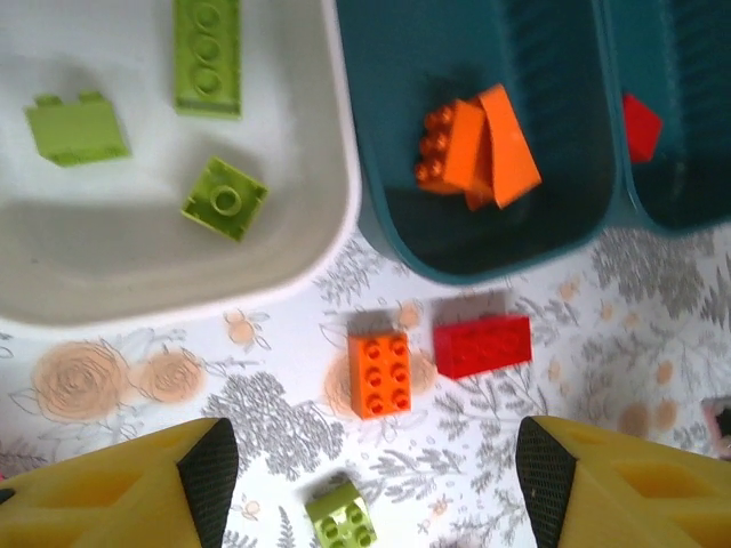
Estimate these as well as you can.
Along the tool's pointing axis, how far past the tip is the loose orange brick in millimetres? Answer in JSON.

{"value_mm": 140}

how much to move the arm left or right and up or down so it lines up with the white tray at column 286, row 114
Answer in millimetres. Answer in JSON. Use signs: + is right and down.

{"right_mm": -48, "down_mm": -45}

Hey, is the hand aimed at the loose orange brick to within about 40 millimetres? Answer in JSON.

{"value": false}

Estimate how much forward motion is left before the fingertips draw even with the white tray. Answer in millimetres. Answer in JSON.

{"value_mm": 186}

